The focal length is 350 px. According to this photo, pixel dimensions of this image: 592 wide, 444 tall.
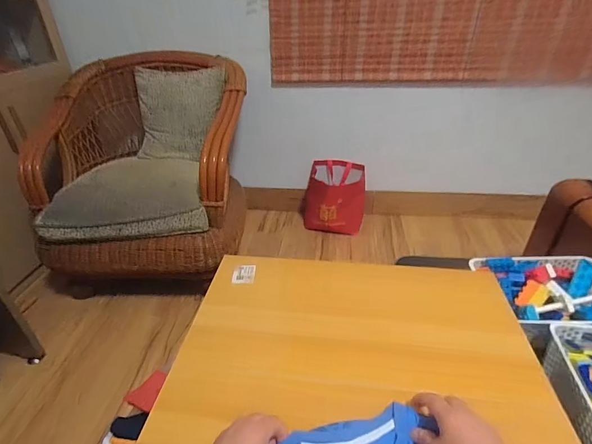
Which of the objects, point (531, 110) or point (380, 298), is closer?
point (380, 298)

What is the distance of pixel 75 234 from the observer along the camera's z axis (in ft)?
3.79

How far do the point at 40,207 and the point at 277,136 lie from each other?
41.47 inches

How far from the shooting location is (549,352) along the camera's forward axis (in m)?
0.75

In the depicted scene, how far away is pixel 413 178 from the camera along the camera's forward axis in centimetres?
186.0

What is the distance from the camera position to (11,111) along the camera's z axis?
1.40m

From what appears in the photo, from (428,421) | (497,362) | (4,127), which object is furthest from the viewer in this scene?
(4,127)

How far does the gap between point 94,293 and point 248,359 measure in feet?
3.18

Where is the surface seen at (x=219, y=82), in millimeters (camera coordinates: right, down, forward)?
(-326, -591, 1449)

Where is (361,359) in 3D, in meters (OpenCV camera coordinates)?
(0.143, 0.306, 0.779)

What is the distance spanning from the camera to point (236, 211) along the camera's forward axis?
145.1cm

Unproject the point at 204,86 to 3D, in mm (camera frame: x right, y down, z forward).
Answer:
(-388, -569, 1439)

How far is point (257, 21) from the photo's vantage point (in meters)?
1.50

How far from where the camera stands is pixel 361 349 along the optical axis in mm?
786

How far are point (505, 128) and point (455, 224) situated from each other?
1.672 feet

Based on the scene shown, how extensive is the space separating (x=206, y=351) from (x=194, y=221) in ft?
2.04

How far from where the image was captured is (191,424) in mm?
584

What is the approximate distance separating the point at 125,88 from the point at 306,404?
5.153 ft

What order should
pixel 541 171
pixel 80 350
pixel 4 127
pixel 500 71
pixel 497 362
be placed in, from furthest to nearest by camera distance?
1. pixel 541 171
2. pixel 500 71
3. pixel 4 127
4. pixel 80 350
5. pixel 497 362

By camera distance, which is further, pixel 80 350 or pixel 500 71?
pixel 500 71

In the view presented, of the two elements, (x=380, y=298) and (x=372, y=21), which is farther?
(x=372, y=21)

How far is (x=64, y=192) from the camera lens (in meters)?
1.18

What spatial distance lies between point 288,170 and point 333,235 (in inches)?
16.20
